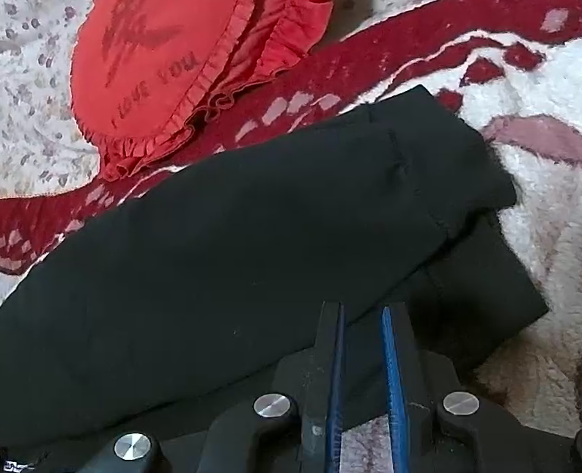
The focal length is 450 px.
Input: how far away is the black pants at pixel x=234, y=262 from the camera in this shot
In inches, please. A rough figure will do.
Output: 7
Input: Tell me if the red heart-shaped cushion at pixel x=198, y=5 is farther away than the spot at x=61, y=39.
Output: No.
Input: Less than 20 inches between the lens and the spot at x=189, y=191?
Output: Yes.
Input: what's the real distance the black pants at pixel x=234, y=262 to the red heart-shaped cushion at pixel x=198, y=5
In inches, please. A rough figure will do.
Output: 13
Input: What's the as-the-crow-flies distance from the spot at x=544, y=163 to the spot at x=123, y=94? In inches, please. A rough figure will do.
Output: 17
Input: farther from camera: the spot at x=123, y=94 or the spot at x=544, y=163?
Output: spot at x=123, y=94
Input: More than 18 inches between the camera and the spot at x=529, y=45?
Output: No.
